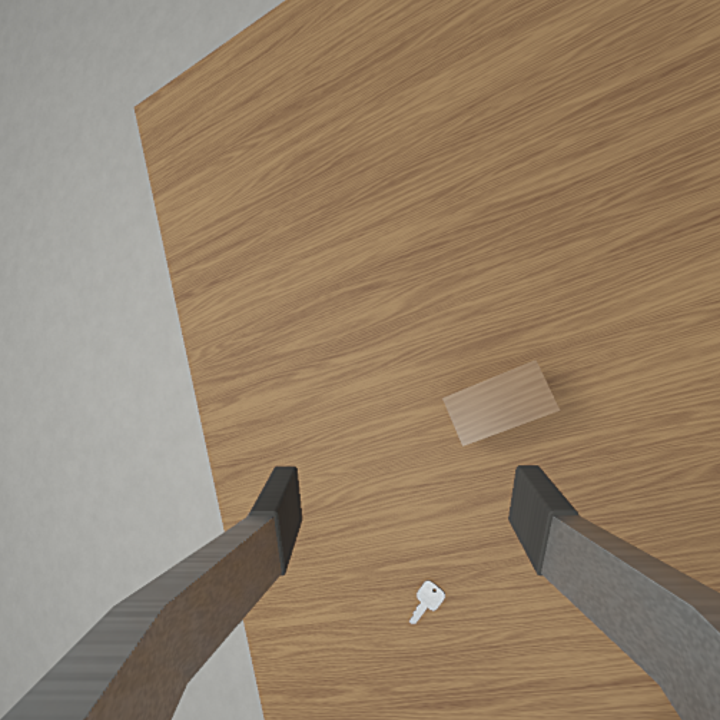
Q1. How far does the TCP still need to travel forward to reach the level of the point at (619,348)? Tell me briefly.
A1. Estimated 0.137 m.

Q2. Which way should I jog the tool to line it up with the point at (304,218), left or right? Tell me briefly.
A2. Should be left.

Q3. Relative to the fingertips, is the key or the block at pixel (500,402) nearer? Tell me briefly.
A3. Should be the block.

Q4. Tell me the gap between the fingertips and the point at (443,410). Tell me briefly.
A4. It's 0.161 m.

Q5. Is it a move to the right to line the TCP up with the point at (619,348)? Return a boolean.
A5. True

